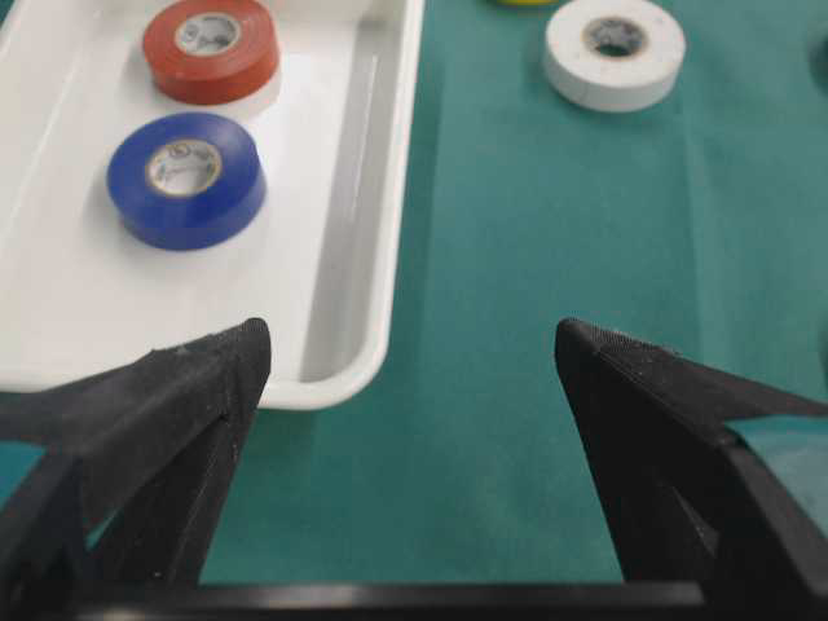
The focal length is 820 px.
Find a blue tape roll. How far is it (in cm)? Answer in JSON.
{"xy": [185, 177], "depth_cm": 41.9}
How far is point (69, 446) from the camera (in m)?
0.10
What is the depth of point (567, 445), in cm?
35.1
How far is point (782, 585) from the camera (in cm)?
8.5
